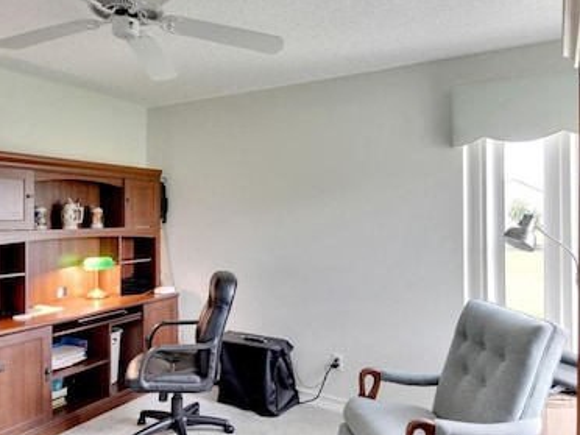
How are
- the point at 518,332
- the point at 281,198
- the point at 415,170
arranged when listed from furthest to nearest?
the point at 281,198
the point at 415,170
the point at 518,332

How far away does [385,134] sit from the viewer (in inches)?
120

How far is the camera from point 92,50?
2704mm

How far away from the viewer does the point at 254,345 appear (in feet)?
10.4

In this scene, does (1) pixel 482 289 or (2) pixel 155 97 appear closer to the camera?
(1) pixel 482 289

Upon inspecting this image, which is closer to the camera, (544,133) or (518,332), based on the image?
(518,332)

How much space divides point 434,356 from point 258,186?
5.92 ft

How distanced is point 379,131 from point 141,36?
5.86 ft

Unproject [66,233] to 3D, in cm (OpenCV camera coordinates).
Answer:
(-158, 11, 313)

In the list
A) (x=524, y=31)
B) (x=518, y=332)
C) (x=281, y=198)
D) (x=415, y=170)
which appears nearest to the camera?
(x=518, y=332)

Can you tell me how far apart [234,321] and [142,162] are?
175 cm

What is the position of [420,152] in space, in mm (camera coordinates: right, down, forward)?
(859, -433, 2943)

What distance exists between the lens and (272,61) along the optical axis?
292 centimetres

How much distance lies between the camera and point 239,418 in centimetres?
305

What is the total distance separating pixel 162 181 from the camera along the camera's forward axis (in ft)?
13.4

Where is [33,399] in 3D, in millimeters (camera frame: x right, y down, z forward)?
(-1561, 1110, 2690)

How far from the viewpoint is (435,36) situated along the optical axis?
2498mm

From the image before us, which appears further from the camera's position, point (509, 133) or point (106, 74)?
point (106, 74)

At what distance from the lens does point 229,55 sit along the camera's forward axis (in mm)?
2812

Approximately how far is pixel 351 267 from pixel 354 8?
1.73 metres

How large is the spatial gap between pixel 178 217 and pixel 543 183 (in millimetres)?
2880

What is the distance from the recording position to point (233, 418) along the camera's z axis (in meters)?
3.05

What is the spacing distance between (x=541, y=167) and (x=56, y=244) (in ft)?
11.1
